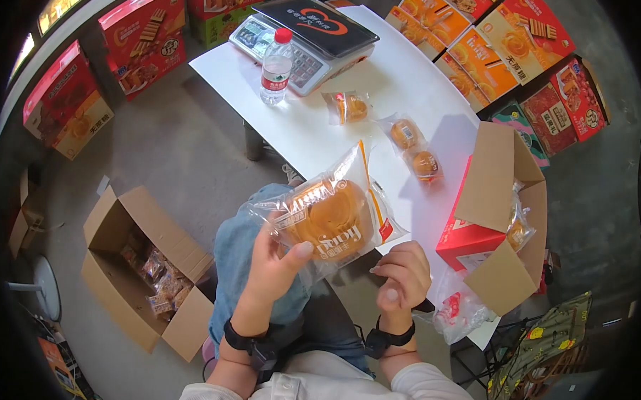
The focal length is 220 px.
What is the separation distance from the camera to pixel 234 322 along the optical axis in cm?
24.4

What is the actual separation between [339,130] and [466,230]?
1.346 ft

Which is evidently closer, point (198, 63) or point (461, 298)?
point (461, 298)

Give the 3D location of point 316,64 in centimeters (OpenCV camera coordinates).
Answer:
(-1.1, -33.7, 46.9)

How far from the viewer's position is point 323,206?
178mm

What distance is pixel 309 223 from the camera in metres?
0.18

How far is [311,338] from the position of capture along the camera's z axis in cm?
36.2

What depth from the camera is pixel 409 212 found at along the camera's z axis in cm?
52.5

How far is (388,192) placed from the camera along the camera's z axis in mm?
518

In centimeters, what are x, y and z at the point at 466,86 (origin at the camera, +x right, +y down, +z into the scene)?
(84.2, -64.3, 91.8)

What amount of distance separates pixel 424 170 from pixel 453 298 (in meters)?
0.34

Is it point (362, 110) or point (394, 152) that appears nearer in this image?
point (362, 110)

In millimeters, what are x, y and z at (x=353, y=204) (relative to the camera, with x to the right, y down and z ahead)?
(27, 4, 178)

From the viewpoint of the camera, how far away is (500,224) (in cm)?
32.8

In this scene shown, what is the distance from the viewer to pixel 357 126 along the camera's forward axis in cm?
53.5

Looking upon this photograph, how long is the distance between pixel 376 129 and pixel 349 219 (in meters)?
0.44

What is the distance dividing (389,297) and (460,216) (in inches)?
11.74

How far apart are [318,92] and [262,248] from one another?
469mm

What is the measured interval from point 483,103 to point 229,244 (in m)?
1.39

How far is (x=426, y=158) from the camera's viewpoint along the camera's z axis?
0.51m
